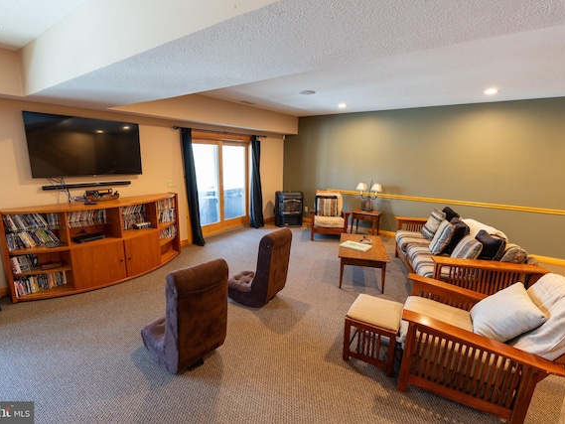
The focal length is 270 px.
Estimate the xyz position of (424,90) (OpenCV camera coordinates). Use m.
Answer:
(2.00, -1.71, 3.78)

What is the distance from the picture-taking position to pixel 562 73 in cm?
291

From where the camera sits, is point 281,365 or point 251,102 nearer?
point 281,365

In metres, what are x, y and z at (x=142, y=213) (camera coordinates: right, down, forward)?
(-2.02, 0.03, 3.87)

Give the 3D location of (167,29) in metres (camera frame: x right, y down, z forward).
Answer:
(-0.57, -0.90, 1.33)

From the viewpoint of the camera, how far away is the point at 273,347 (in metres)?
2.30

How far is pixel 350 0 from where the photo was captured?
0.94 m

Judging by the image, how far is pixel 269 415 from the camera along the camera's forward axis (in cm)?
169

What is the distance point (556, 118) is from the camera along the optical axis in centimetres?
405

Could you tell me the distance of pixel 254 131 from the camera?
18.9 ft

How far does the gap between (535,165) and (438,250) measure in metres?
2.73

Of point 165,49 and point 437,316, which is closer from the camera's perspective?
point 165,49

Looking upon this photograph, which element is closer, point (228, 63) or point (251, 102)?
point (228, 63)

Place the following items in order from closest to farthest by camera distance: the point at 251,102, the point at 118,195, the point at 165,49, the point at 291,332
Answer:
the point at 165,49
the point at 291,332
the point at 118,195
the point at 251,102

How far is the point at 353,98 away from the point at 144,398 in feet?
14.7

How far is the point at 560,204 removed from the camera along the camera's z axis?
418cm

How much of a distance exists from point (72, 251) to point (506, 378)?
4003 millimetres

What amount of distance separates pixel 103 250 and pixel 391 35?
3.56 m

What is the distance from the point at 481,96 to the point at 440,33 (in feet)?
12.5

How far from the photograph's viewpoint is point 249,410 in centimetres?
172

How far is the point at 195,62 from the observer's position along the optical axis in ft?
5.40

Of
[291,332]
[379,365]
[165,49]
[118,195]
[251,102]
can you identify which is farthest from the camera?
[251,102]

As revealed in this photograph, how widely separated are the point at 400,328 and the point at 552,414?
1.02 metres
